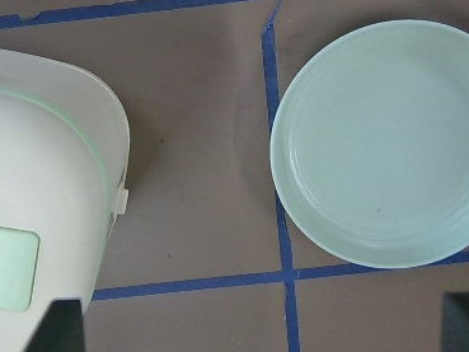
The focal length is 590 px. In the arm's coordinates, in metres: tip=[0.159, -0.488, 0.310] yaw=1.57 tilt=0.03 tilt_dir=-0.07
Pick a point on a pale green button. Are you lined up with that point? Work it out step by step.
Pale green button: at (10, 259)
Going straight down, the gripper lands at: (231, 110)
Offset right in the picture: about -0.115 m
Offset up in the picture: about -0.042 m
Picture right, in the arm's axes = (cos(yaw), sin(yaw)) = (cos(1.57), sin(1.57)) = (0.001, 1.000)
Picture up, in the arm's axes = (-sin(yaw), cos(yaw)) = (-1.000, 0.001)
Move = offset right * picture right + offset up * picture up = -0.115 * (0.001, 1.000) + (-0.042) * (-1.000, 0.001) = (0.042, -0.115) m
Target = tip + move = (0.159, -0.488) + (0.042, -0.115) = (0.201, -0.603) m
Length of the move = sqrt(0.042^2 + (-0.115)^2) = 0.122 m
Lined up (within 0.02 m)? 0.122 >= 0.02, so no
